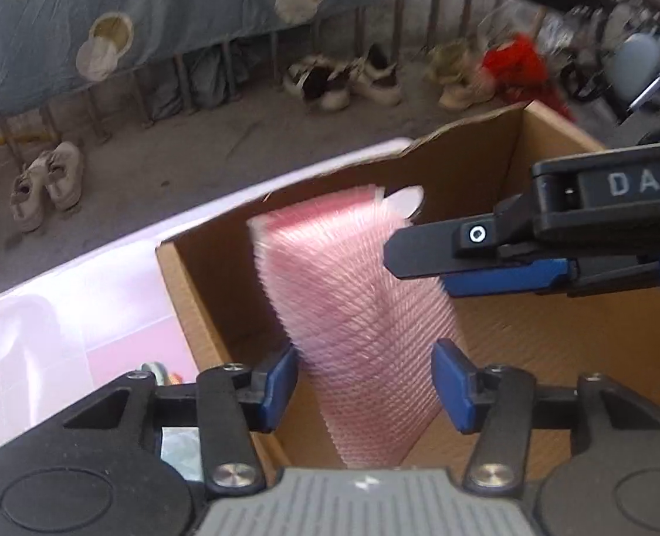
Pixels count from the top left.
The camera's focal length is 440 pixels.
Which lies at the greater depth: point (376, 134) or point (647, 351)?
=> point (376, 134)
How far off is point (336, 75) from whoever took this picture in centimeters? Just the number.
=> 120.3
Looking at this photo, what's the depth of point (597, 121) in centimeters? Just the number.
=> 126.4
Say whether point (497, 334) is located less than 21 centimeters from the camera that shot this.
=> No.
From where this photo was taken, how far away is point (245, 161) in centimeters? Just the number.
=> 111.6
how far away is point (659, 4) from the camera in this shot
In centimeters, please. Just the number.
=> 85.7
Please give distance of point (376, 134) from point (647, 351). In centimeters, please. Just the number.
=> 102.4
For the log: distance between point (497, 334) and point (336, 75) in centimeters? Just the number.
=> 110.2
